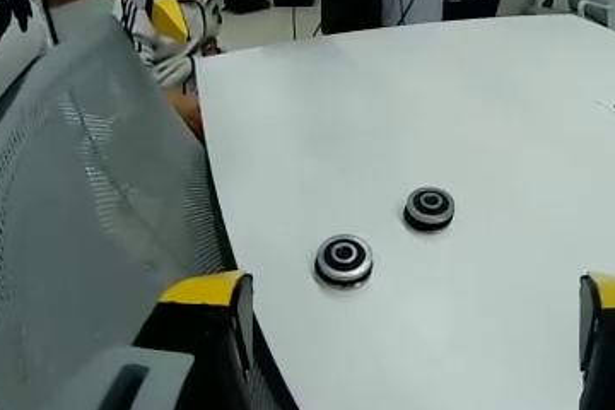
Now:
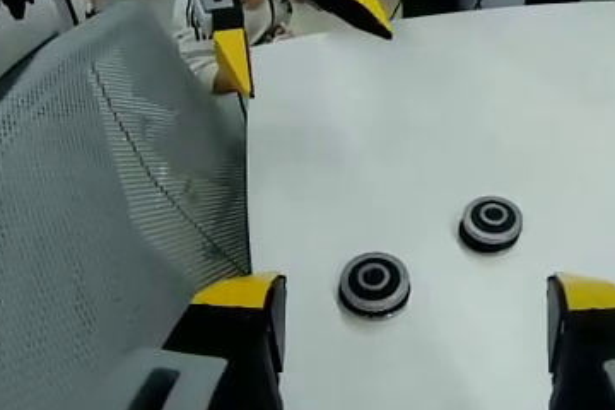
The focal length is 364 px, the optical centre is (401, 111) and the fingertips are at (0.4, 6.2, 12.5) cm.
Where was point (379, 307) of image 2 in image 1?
[351, 277]
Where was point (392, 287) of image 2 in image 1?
[359, 261]
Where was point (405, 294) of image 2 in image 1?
[369, 267]
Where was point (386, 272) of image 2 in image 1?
[354, 249]
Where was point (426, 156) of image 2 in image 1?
[368, 155]
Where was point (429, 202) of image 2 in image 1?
[374, 191]
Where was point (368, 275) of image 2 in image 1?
[340, 252]
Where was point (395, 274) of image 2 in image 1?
[361, 250]
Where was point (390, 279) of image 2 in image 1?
[357, 255]
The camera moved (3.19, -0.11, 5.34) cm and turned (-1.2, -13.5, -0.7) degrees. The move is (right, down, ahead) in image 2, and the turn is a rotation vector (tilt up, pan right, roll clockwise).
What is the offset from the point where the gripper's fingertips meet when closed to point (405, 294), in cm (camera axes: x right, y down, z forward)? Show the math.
Match in image 1: (369, 267)
Lens distortion: too large to triangulate
Depth ≈ 19.5 cm
Right of the camera ≈ 0.2 cm
Down from the camera ≈ 10.8 cm
From the fingertips = (right, down, depth) - fingertips = (0.2, 10.8, 19.5) - (0.4, 6.2, 12.5) = (-0.2, 4.6, 7.0) cm
If I closed now, would that point be between the fingertips? no
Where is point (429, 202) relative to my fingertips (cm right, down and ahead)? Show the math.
Match in image 1: (374, 191)
Lens distortion: small
Without the rotation = (374, 191) rotated by (1.2, 13.5, 0.7) degrees = (459, 184)
Shift in x = 459 - 429 = 30 px
Pixels from centre = 459 - 401 = 58 px
Depth = (focal length × move right - pixels from centre × move ahead) / shift = (364 × 3.19 - 58 × 5.34) / 30 = (1161.16 - 309.72) / 30 = 851.44 / 30 = 28.4 cm
Right of the camera = (x - centre x) × depth / focal length = (429 - 401) × 28.4 / 364 = 2.2 cm
Down from the camera = (y - centre y) × depth / focal length = (202 - 111) × 28.4 / 364 = 7.1 cm
From the fingertips = (right, down, depth) - fingertips = (2.2, 7.1, 28.4) - (0.4, 6.2, 12.5) = (1.8, 0.9, 15.9) cm
If I closed now, would that point be between the fingertips? no
